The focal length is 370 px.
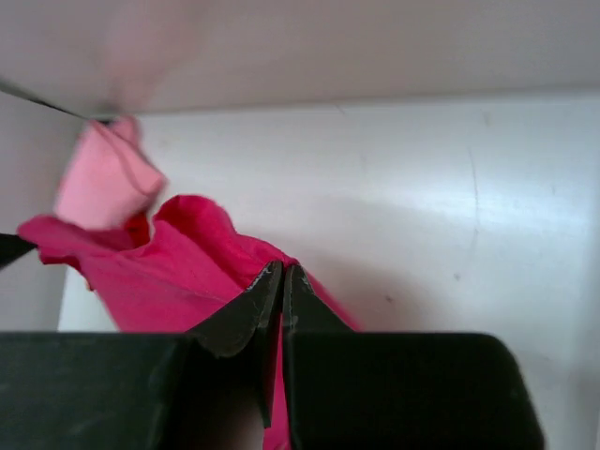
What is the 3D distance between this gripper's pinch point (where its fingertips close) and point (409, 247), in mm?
271

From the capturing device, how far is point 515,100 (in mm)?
349

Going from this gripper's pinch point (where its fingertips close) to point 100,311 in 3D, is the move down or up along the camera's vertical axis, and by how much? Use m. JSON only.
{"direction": "down", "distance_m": 0.141}

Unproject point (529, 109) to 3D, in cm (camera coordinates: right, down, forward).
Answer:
(21.6, -11.4, 34.2)

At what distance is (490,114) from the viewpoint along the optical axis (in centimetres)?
35.9

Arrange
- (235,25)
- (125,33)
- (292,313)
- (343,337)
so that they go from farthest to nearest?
(125,33), (235,25), (292,313), (343,337)

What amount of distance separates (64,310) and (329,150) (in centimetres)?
69.9

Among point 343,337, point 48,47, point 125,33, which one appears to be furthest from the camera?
point 48,47

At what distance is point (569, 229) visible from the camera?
316 millimetres

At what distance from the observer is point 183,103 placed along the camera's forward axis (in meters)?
0.58

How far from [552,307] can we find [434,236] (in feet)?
0.39

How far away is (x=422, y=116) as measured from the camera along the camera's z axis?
0.40m

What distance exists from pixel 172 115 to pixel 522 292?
0.59m

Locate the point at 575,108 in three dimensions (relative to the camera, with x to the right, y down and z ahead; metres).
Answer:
(0.244, -0.109, 0.323)

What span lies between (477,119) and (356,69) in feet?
0.43

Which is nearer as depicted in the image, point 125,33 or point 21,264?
point 125,33

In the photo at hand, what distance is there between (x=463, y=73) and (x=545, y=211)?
0.15 m

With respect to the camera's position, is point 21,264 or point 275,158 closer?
point 275,158

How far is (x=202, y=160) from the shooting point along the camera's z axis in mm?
583

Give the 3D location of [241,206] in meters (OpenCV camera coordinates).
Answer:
(-0.085, -0.034, 0.529)

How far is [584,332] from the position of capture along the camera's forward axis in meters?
0.30

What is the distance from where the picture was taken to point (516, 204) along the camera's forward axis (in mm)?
340

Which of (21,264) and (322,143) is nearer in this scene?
(322,143)

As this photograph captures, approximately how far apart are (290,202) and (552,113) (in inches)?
11.61

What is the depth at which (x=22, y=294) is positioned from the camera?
0.78 meters

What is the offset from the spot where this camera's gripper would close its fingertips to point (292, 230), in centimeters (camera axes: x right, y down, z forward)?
(-0.3, -1.7, 32.5)

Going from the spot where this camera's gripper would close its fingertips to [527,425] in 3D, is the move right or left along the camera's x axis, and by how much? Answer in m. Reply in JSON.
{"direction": "right", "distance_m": 0.025}
